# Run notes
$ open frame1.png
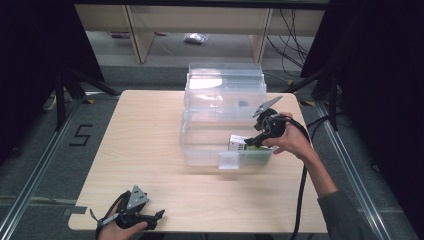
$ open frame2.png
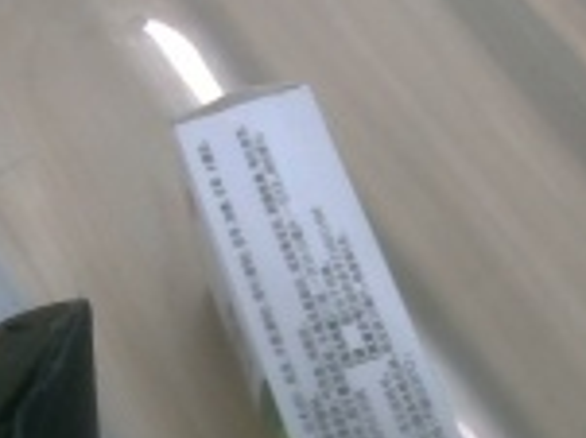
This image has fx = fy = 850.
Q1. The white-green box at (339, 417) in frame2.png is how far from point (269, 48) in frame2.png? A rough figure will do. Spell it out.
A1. Sixteen centimetres

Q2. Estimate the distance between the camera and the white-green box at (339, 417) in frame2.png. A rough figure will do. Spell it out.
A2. Fourteen centimetres

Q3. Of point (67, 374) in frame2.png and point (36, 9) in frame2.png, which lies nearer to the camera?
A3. Point (67, 374) in frame2.png

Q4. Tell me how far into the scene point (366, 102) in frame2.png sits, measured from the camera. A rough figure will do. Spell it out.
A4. Twenty-seven centimetres

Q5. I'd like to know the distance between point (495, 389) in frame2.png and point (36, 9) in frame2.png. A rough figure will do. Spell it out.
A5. Nineteen centimetres

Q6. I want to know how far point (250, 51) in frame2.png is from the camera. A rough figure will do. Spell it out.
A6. Twenty-eight centimetres

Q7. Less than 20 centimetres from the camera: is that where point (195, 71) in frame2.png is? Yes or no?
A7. No

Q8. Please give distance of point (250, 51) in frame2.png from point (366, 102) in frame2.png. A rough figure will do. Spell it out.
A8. Four centimetres

